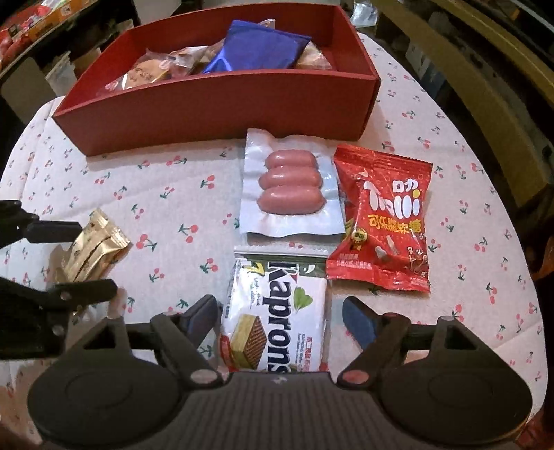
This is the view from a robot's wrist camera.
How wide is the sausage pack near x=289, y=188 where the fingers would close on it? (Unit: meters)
around 0.068 m
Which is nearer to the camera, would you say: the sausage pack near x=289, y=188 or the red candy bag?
the red candy bag
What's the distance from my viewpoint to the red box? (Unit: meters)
around 0.168 m
